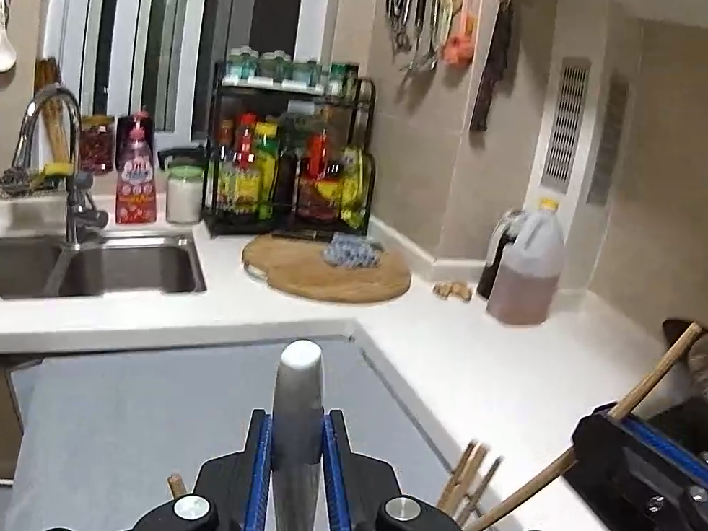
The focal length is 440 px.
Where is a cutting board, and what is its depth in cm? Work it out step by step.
Location: (328, 275)
Edge pixels: (242, 261), (410, 282)
Apparent span = √((410 − 242)² + (282 − 261)²) = 169 px
True span ≈ 33.5 cm
Distance = focal length × true span / apparent span = 440 × 33.5 / 169 = 87.2 cm
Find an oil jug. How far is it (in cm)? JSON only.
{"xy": [526, 268], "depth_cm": 72.7}
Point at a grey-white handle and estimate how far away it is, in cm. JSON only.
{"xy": [296, 413], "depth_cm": 10.2}
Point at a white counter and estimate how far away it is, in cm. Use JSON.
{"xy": [479, 376], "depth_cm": 60.5}
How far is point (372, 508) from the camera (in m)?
0.076
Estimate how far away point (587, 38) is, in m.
0.622
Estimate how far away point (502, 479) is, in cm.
42.1
